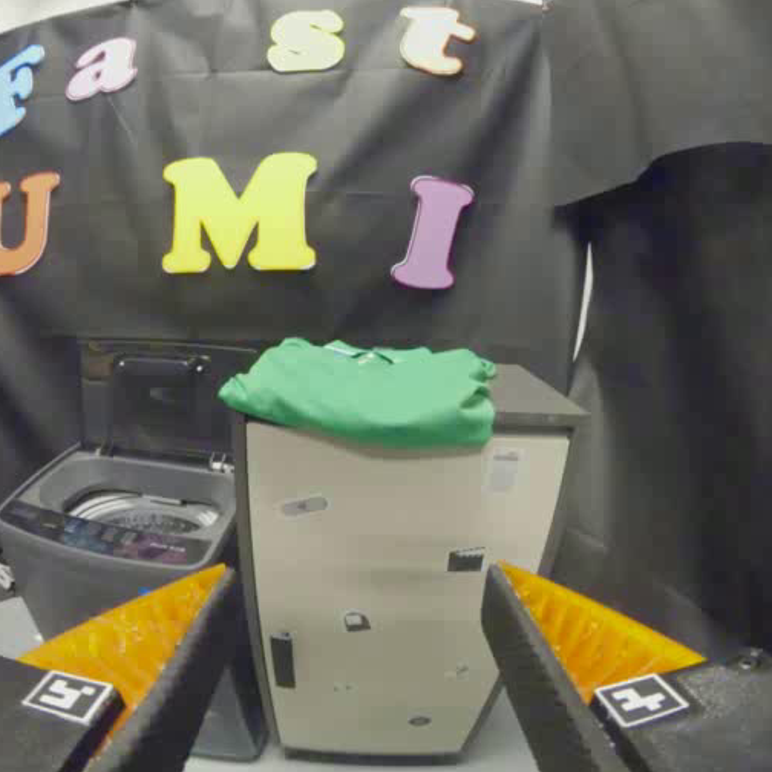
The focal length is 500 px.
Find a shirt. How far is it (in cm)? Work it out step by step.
Position in the image: (365, 391)
Opposite edges: (221, 389), (495, 404)
Size in pixels = √((495 - 221)² + (404 - 389)²) = 274 px
True size ≈ 29.0 cm
Depth = focal length · true size / size in pixels = 500 · 29.0 / 274 = 52.9 cm
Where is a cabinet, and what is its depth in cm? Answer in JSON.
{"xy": [391, 588], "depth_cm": 55.4}
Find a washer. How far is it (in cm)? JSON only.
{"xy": [114, 543], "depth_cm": 55.0}
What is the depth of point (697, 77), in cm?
44.2
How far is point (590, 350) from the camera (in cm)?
104.0
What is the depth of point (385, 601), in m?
0.558
